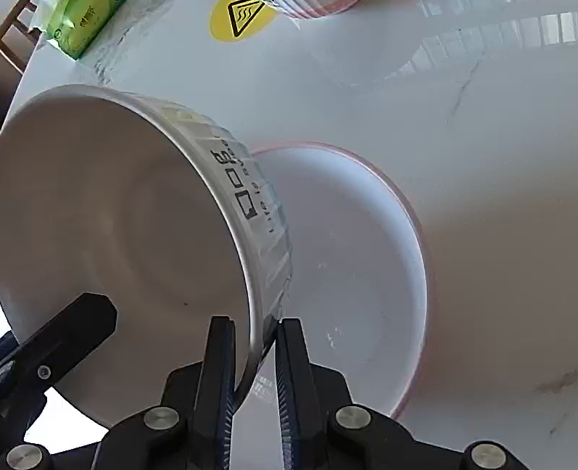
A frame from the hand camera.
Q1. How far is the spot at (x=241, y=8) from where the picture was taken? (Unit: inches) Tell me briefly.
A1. Its depth is about 15.3in.

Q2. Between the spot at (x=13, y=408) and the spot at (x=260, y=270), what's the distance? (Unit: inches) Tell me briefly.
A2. Close to 3.6in.

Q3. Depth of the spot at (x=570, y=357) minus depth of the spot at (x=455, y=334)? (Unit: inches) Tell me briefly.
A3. Roughly -1.4in.

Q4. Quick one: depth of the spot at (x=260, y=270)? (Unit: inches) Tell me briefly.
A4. It's roughly 4.0in from the lens.

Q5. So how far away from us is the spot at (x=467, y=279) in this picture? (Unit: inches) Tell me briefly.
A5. That's 8.6in.

